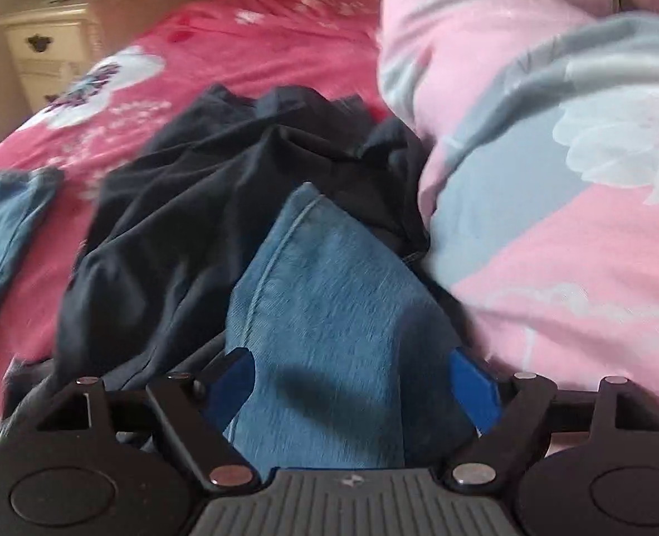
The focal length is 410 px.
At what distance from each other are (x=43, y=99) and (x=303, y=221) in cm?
111.8

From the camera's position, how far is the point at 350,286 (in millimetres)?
172

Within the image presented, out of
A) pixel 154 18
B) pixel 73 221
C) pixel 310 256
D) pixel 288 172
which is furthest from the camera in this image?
pixel 154 18

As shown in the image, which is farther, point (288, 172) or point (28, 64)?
point (28, 64)

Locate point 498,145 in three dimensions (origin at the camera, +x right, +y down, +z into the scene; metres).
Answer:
(0.085, -0.062, 0.192)

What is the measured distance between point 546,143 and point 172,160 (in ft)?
0.90

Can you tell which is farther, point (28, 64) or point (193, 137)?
point (28, 64)

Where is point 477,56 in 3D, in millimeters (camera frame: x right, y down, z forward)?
(94, -136, 230)

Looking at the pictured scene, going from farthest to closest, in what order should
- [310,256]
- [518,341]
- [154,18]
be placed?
1. [154,18]
2. [310,256]
3. [518,341]

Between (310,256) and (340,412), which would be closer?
(340,412)

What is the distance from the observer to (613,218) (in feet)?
0.40

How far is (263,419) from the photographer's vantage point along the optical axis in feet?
0.52

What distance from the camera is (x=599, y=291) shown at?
0.12 metres

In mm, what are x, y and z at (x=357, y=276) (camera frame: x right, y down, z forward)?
(12, 4, 174)

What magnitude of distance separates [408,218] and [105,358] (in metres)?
0.21

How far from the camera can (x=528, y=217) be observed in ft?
0.53

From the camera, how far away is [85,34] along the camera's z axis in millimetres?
632

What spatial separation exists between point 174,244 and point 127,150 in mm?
216

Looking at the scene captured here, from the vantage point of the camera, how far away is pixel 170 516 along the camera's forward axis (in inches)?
1.91

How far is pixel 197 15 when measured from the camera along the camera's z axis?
1.888 ft

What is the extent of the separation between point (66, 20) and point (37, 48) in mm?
203

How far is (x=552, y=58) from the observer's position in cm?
16.4

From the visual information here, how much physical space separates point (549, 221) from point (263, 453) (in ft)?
0.48
